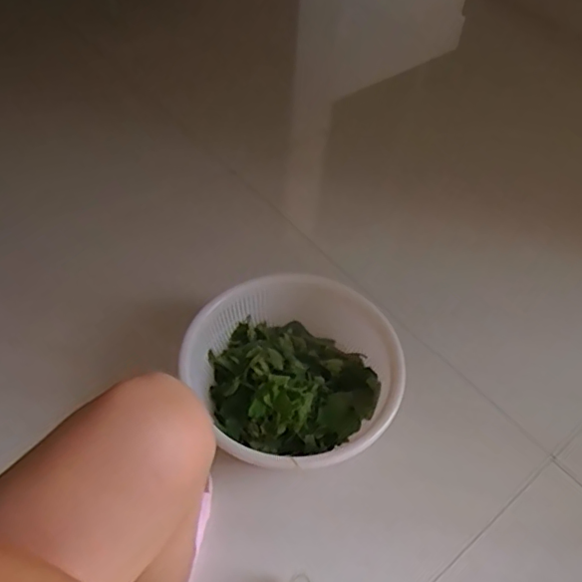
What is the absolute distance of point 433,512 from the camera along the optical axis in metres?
0.735

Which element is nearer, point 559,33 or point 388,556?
point 388,556

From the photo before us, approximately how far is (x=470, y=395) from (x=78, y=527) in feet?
2.287

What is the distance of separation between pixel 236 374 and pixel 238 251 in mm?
1073

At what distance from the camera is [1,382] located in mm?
1055

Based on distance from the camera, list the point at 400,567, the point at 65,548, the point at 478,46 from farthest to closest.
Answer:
1. the point at 478,46
2. the point at 400,567
3. the point at 65,548

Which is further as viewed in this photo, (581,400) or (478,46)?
(478,46)

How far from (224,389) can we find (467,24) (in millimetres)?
1720

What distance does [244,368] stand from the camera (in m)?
0.809

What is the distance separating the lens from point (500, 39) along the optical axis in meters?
1.893

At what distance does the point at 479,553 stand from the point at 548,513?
0.394 ft

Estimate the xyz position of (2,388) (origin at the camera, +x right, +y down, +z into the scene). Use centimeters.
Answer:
(-54.9, 18.5, 106.2)

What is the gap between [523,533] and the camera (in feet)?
2.382

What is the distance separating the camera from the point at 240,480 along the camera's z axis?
2.449ft

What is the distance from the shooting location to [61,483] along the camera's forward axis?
0.314 meters

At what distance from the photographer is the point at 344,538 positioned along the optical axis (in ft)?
2.345

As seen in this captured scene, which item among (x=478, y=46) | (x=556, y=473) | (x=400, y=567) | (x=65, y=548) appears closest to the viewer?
(x=65, y=548)

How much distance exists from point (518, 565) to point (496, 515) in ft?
0.207

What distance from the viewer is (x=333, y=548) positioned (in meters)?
0.709

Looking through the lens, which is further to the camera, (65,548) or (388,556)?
(388,556)

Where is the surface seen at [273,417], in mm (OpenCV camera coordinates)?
(-24, 171, 758)

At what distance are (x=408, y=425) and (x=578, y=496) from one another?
0.245 m

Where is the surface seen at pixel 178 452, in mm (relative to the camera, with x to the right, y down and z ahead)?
(-68, 98, 339)
